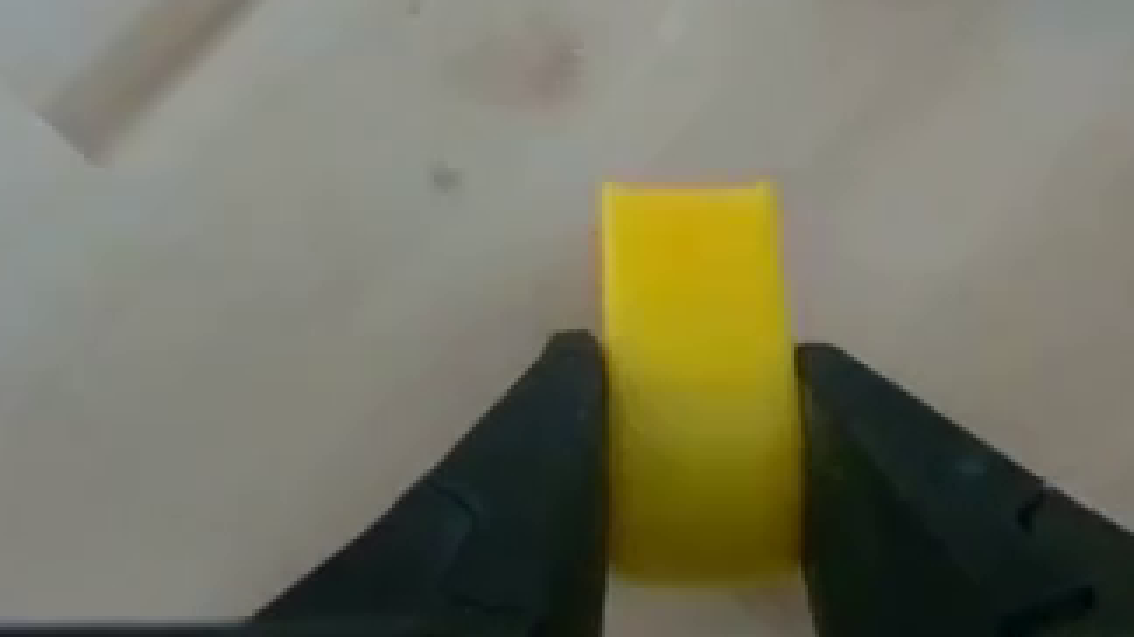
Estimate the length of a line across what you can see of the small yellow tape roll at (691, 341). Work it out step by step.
Real size ≈ 4.0 cm
Opposite edges: (700, 185), (706, 584)
Apparent size = √((706 − 700)² + (584 − 185)²) = 399 px
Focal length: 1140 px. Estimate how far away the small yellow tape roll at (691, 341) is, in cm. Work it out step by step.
Distance from the camera = focal length × real size ÷ apparent size = 1140 × 4.0 ÷ 399 = 11.4 cm
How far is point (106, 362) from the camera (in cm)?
13.7
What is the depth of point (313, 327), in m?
0.139
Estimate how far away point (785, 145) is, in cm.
14.4
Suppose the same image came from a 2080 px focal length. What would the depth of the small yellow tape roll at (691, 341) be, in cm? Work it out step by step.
Distance from the camera = focal length × real size ÷ apparent size = 2080 × 4.0 ÷ 399 = 20.9 cm
